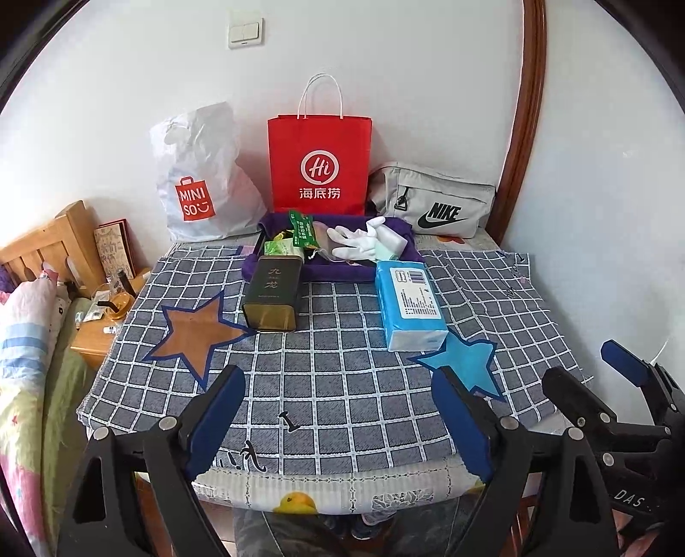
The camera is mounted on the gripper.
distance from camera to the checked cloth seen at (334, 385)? 346 mm
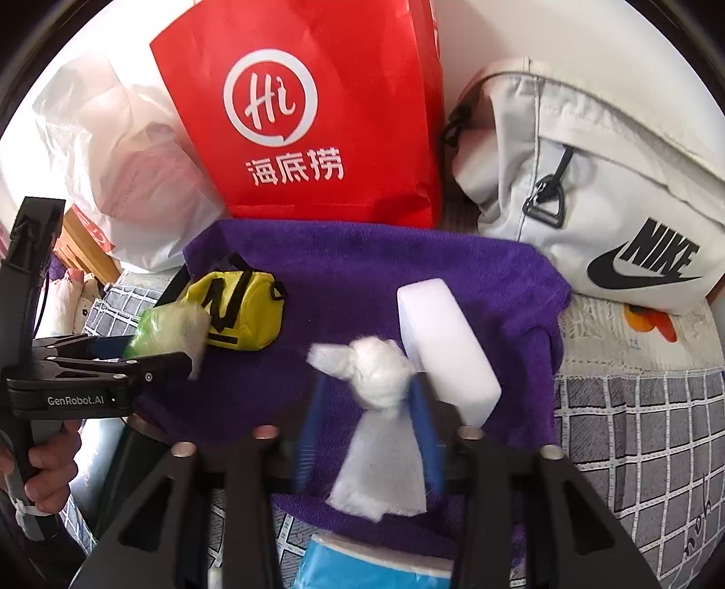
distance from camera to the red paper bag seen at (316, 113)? 160 mm
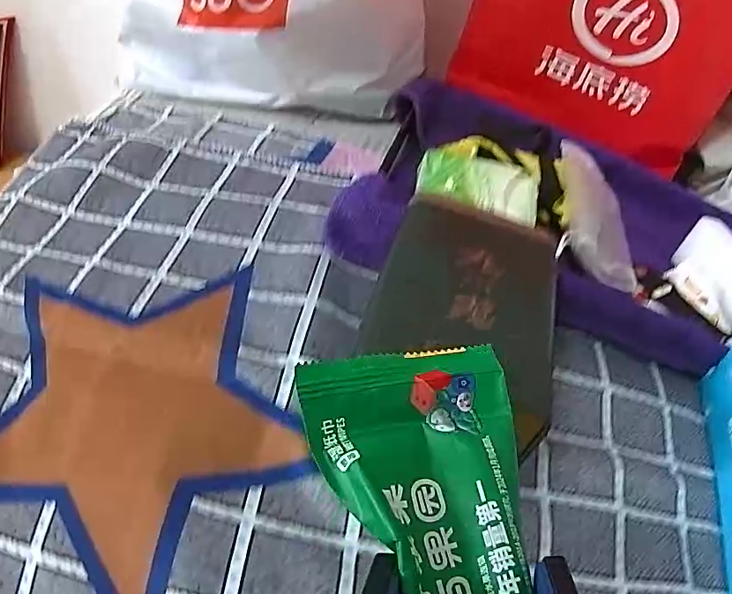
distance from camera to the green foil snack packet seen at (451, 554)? 106 mm
